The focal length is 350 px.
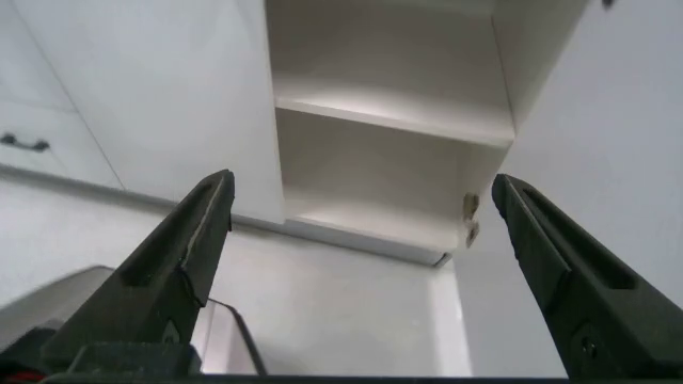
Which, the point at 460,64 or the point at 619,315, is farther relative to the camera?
the point at 460,64

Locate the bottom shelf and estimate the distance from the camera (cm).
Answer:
(363,219), 76.3 cm

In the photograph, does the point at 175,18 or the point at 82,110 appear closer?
the point at 175,18

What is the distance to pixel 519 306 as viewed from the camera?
474 millimetres

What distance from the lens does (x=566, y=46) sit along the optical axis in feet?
1.358

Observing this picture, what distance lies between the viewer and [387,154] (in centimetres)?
88.6

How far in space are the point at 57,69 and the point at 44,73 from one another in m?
0.034

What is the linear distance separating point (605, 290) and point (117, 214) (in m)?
1.033

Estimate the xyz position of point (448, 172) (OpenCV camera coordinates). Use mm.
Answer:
(259, -44, 850)

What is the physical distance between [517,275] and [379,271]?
373mm

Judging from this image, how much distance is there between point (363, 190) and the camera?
0.811 meters

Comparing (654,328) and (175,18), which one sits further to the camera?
(175,18)

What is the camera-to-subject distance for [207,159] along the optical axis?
701mm

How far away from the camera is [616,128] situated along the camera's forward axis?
330 millimetres

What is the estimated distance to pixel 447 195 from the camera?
2.646 ft

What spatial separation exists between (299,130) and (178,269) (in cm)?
86.7

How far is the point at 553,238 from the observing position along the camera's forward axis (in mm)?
94

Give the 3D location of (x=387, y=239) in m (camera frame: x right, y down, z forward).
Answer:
(0.098, 0.104, 0.746)
